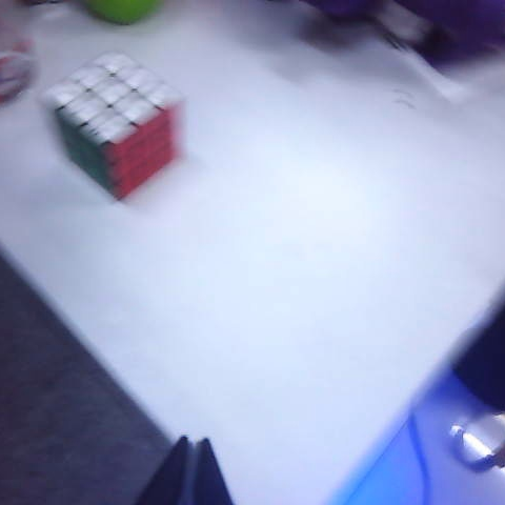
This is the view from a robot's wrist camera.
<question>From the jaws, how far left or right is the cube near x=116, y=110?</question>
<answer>Left 2.5 inches.</answer>
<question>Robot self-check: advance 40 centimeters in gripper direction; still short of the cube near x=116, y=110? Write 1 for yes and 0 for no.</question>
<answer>0</answer>
